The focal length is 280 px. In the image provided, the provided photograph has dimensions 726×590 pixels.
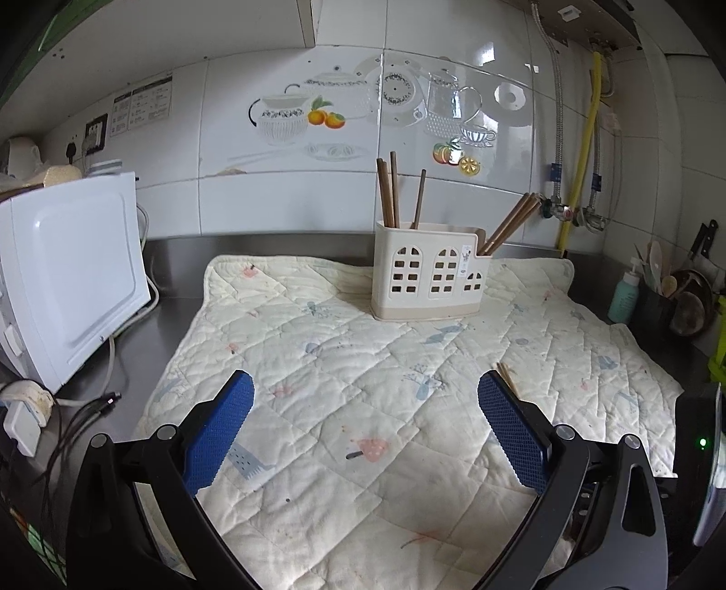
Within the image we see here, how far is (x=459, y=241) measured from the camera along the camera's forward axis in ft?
1.29

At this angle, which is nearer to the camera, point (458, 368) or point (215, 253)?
point (458, 368)

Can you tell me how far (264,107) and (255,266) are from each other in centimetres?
28.6

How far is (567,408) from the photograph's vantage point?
0.24 meters

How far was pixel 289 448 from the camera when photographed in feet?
0.67

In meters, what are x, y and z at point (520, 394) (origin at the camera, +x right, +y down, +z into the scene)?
(0.177, 0.116, 0.272)

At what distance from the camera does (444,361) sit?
33.6 centimetres

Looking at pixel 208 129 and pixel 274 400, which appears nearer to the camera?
pixel 274 400

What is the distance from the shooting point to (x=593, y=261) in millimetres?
559

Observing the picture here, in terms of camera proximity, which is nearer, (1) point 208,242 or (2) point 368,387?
(2) point 368,387

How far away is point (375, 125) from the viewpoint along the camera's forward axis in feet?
1.39

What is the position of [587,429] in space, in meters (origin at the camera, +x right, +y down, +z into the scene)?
(0.241, 0.147, 0.206)

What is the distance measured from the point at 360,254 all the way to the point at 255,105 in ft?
1.11

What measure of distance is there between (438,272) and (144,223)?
57.3cm

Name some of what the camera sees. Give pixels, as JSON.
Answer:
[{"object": "white appliance", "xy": [68, 277]}]

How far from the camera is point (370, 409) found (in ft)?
0.84

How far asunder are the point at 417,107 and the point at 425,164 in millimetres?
110

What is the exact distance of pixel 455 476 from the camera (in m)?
0.18
